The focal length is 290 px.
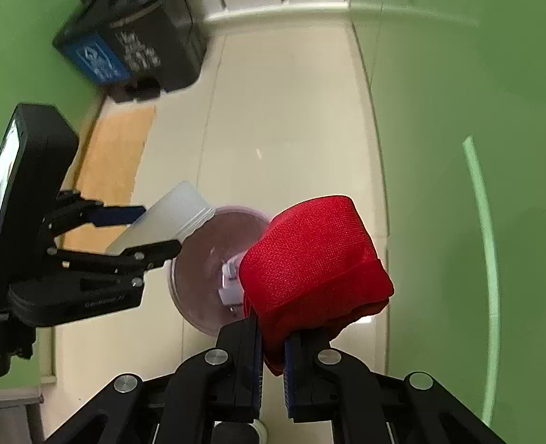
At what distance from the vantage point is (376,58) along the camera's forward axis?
58.6 cm

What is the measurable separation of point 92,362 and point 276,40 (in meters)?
1.132

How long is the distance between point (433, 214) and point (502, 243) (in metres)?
0.166

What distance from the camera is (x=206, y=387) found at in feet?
0.214

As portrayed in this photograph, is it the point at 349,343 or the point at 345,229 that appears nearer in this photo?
the point at 345,229

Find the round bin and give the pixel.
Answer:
(217, 272)

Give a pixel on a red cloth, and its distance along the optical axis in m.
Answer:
(312, 258), 0.091 m

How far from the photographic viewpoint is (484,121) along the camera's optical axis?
18.7 cm

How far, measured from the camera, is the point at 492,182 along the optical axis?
184 millimetres

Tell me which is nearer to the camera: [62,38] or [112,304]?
[112,304]

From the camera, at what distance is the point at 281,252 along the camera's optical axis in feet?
0.313

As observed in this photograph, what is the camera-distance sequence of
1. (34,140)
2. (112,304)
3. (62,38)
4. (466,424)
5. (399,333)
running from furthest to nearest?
(62,38) → (399,333) → (112,304) → (34,140) → (466,424)

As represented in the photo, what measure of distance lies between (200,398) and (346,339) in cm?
56.9

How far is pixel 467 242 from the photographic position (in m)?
0.233

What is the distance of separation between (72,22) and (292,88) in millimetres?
724

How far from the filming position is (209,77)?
2.777 feet

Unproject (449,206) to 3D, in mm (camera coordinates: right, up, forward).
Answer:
(191, 18, 275)

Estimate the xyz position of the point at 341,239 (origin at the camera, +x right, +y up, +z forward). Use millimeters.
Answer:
(22, -6, 92)

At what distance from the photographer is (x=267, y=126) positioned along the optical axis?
2.464 ft
